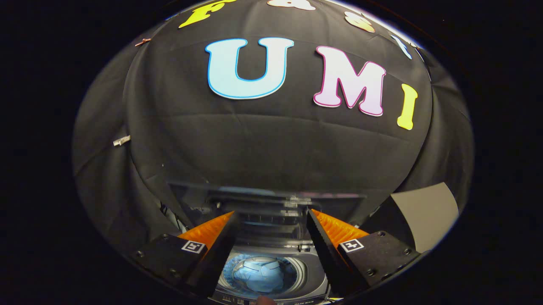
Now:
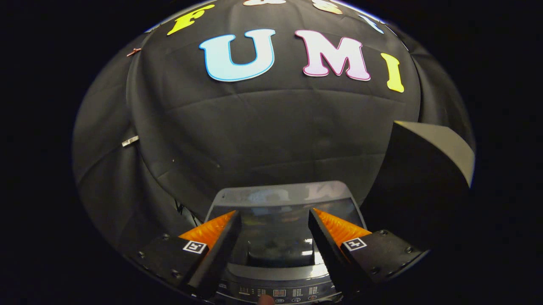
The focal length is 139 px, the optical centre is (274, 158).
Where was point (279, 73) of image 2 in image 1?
[286, 97]
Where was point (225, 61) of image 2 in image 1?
[230, 72]
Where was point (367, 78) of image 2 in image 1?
[379, 113]
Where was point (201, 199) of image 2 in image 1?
[186, 205]
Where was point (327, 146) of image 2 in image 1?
[318, 178]
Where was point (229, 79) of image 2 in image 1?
[230, 96]
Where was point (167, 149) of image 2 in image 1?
[158, 155]
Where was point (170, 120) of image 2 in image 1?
[163, 127]
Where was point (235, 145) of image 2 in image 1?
[226, 166]
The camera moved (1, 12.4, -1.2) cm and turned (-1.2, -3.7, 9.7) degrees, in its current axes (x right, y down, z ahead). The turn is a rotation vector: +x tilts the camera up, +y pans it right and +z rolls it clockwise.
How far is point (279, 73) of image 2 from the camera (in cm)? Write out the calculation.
Same point in image 1: (286, 97)
Lens distortion: too large to triangulate
Depth ≈ 45.5 cm
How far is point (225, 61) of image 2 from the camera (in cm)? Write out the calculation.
Same point in image 1: (230, 72)
Lens distortion: too large to triangulate
Depth ≈ 39.8 cm
